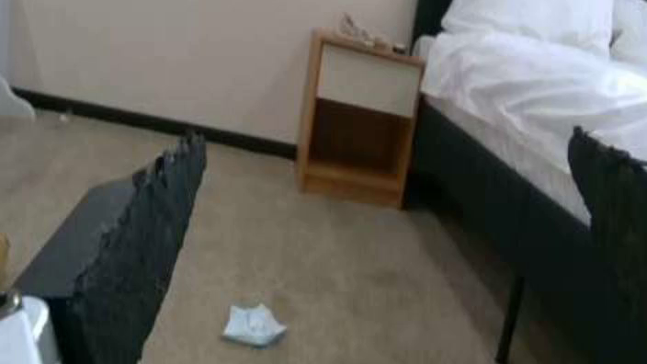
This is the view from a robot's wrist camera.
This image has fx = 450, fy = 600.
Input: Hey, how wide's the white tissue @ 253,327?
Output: 117 mm.
